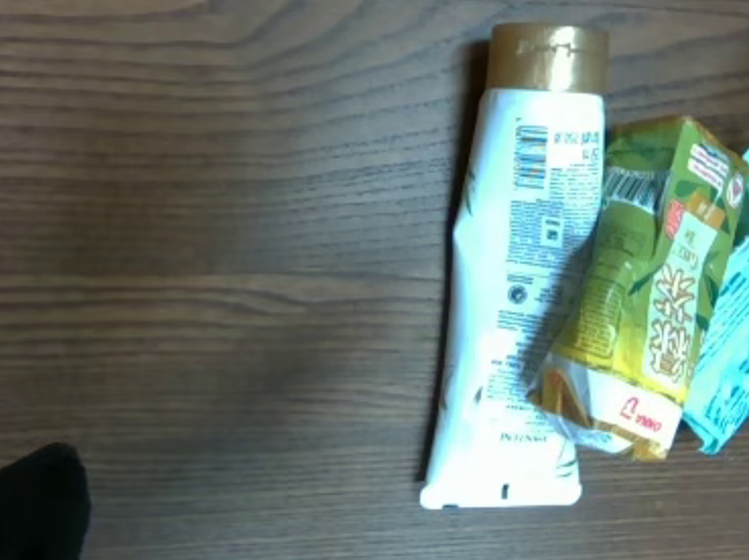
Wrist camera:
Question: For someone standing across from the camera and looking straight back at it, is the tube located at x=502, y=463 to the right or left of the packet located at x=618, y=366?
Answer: right

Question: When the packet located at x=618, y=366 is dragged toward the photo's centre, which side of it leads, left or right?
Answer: left

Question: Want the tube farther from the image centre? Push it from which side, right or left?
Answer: left

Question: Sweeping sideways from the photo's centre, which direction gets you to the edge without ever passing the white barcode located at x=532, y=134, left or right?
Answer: left

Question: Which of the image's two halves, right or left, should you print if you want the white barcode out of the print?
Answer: left

